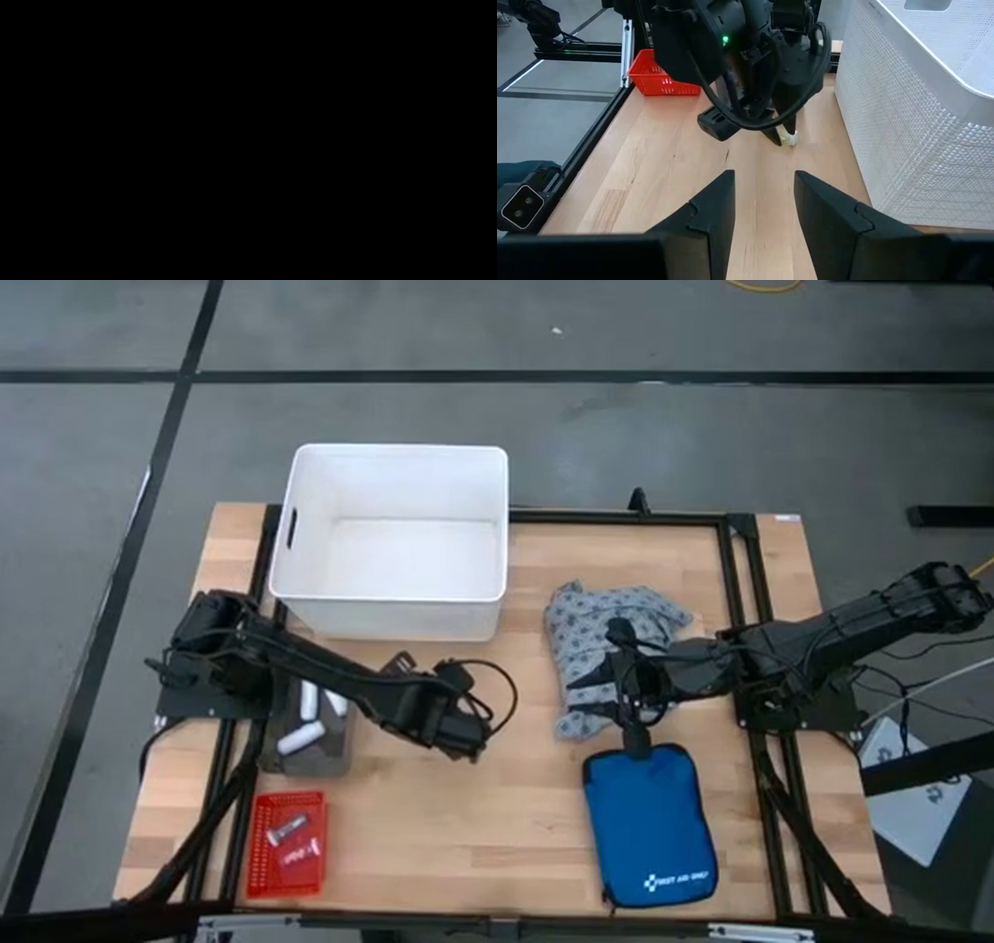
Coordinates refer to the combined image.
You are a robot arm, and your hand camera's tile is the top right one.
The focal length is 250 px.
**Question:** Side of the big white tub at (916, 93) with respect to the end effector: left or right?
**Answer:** right

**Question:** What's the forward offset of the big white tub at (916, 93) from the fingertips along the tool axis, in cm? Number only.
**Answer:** 14.8

